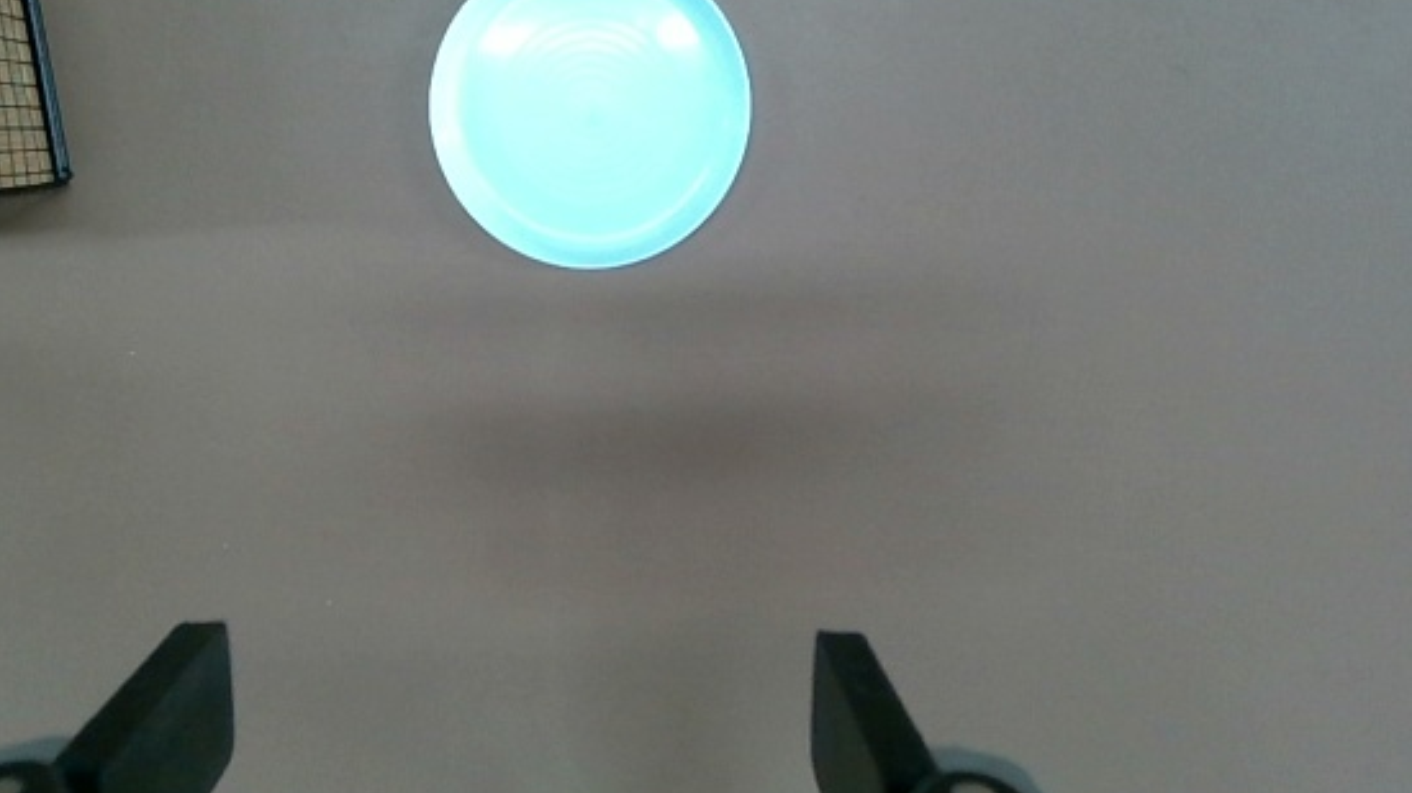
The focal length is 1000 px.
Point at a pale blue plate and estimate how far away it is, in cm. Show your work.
Position in the image: (586, 78)
Edges: (430, 106), (750, 106)
Apparent size = 750 - 430 = 320 px
True size ≈ 18.7 cm
Depth = focal length × true size / apparent size = 1000 × 18.7 / 320 = 58.4 cm
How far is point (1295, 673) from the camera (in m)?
0.63
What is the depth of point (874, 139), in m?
0.58
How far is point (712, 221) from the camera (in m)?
0.60
